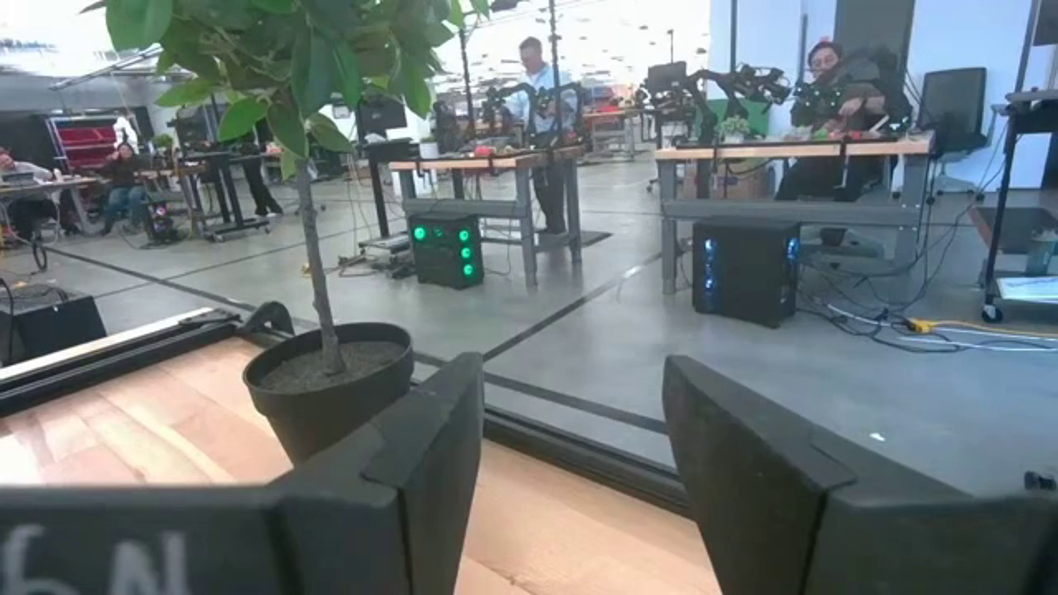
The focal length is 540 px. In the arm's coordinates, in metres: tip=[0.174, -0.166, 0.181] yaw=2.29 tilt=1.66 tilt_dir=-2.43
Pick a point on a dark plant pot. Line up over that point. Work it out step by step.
Dark plant pot: pixel (314, 415)
Where the gripper would land: below the picture
Error right in the picture ~ -0.155 m
Error up in the picture ~ 0.201 m
Picture right, in the arm's axes = (cos(yaw), sin(yaw)) = (cos(2.29), sin(2.29)) = (-0.659, 0.752)
Picture up, in the arm's axes = (-sin(yaw), cos(yaw)) = (-0.752, -0.659)
Move = error right * picture right + error up * picture up = -0.155 * (-0.659, 0.752) + 0.201 * (-0.752, -0.659) = (-0.049, -0.249) m
Goal = tip + move = (0.174, -0.166) + (-0.049, -0.249) = (0.125, -0.415) m
Distance to move = sqrt((-0.049)**2 + (-0.249)**2) = 0.254 m
Lined up to begin with (within 0.02 m)? 0.254 >= 0.02, so no
